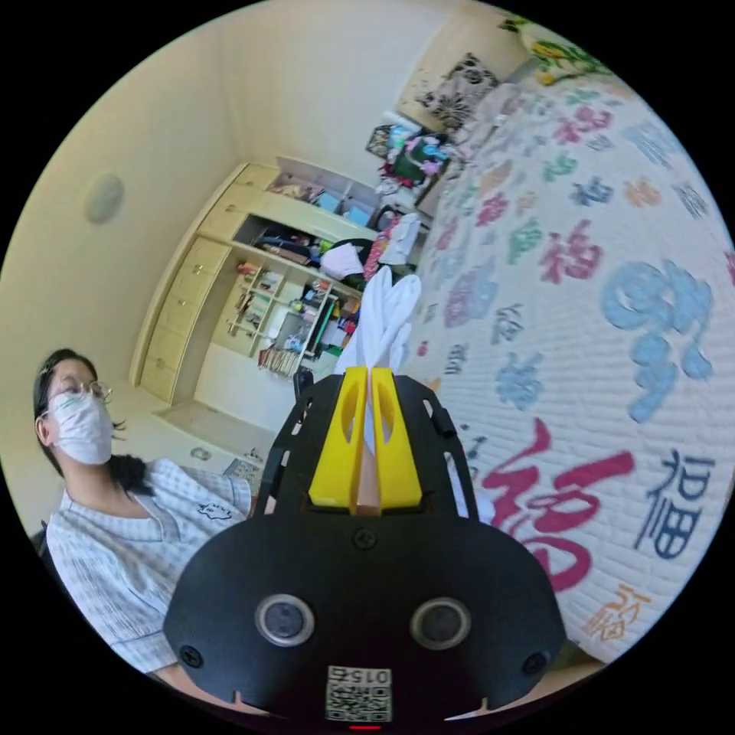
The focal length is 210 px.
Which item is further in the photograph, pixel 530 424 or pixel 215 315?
pixel 215 315

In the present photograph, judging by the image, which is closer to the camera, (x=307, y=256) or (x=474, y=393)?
(x=474, y=393)

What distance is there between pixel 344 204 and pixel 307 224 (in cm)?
65.6

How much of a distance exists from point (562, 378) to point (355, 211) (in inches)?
120.80

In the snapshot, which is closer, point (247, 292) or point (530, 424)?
point (530, 424)

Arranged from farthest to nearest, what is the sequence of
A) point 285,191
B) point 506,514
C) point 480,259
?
point 285,191 > point 480,259 > point 506,514

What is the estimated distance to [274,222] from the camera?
7.254 feet

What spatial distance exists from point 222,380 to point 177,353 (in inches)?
29.84

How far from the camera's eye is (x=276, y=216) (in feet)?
6.708

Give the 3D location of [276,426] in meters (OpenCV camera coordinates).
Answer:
(-1.303, 0.762, 2.823)

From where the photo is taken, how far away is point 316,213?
84.05 inches

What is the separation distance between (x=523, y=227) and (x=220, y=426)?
3126 mm

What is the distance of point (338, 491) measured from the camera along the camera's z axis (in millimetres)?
60

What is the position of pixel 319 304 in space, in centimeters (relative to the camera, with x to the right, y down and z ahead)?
(-57.7, -80.9, 244.1)

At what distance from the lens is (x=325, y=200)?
2234mm

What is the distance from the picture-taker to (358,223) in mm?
2252

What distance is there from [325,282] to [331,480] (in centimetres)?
256.7

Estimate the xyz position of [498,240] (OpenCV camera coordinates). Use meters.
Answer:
(0.297, -0.301, 0.381)

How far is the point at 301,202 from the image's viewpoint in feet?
6.792

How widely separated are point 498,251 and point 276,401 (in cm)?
296.2

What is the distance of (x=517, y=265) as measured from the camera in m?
0.308

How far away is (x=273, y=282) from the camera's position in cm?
254.6

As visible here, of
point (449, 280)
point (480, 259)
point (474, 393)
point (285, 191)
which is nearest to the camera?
point (474, 393)
